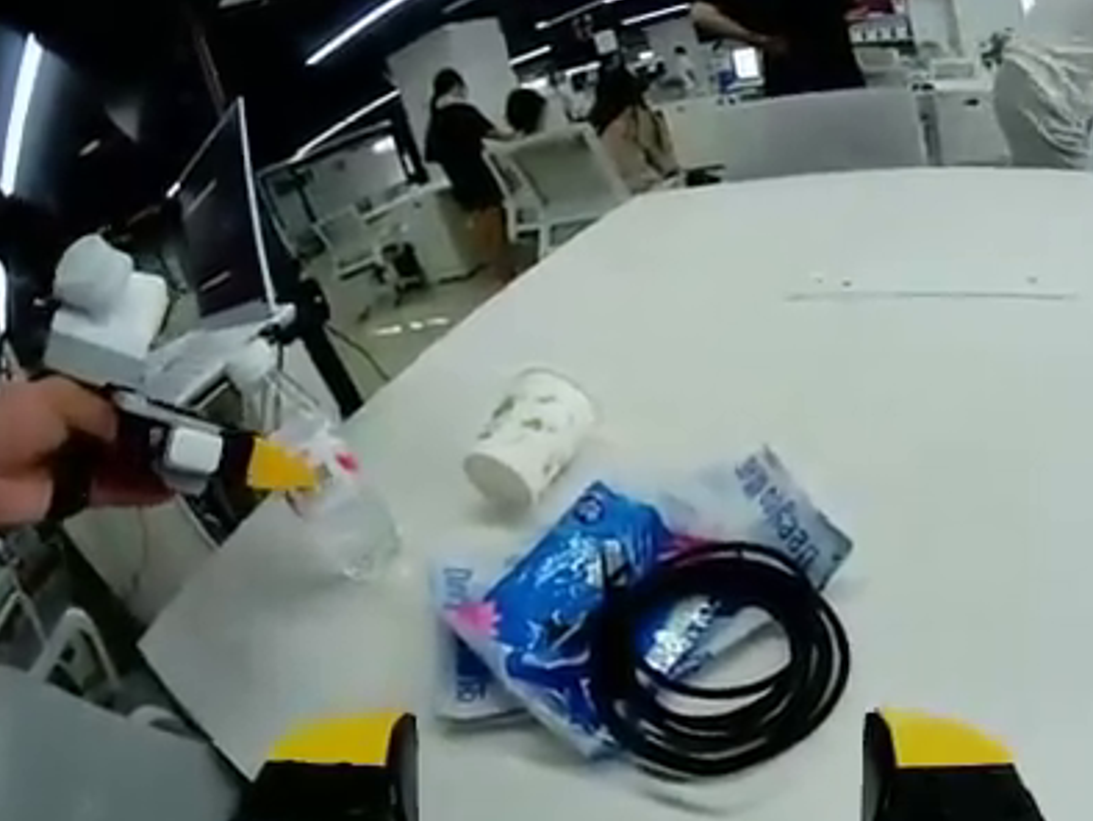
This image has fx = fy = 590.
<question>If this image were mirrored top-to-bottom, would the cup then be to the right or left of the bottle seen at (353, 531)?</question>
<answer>right</answer>
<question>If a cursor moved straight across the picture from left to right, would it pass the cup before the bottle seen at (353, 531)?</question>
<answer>no</answer>
